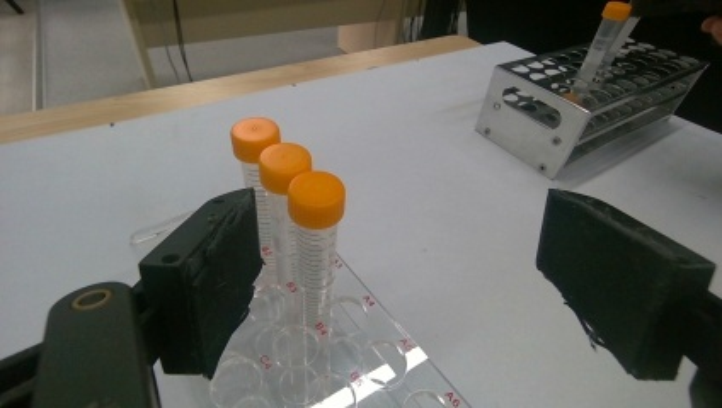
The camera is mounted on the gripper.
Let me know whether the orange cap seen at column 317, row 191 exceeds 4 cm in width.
no
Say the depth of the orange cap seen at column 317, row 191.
around 13.1 cm
